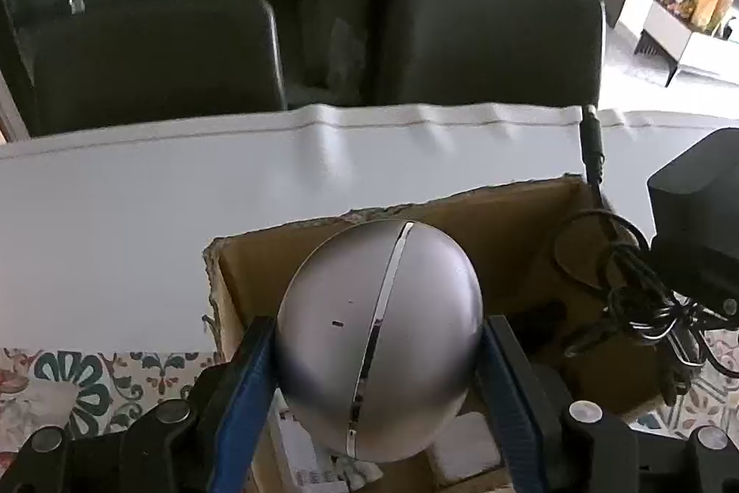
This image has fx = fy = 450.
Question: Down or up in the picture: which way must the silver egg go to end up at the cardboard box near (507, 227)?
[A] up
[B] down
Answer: [A]

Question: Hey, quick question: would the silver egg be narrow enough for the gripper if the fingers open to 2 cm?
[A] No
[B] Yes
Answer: [A]

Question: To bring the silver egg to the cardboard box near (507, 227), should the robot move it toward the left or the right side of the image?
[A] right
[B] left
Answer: [A]

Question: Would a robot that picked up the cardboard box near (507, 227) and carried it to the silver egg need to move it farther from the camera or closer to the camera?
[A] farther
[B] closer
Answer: [B]

